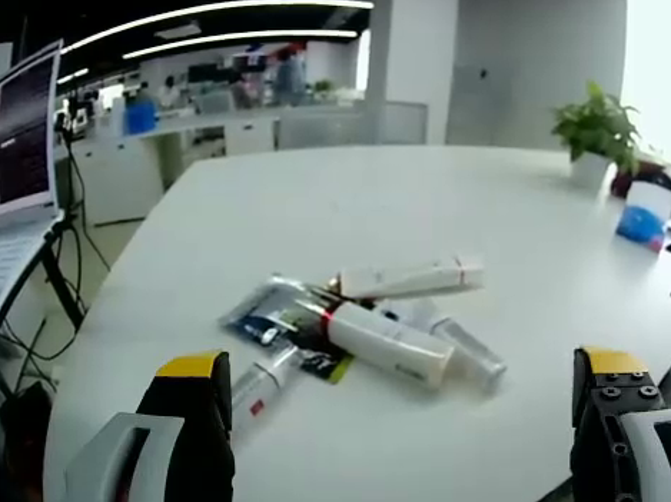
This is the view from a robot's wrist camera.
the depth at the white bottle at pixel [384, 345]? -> 26.3 centimetres
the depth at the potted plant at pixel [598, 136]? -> 61.9 centimetres
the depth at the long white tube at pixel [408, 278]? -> 37.4 centimetres
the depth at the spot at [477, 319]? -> 32.5 centimetres
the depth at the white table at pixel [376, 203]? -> 63.5 centimetres
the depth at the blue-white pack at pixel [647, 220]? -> 39.4 centimetres
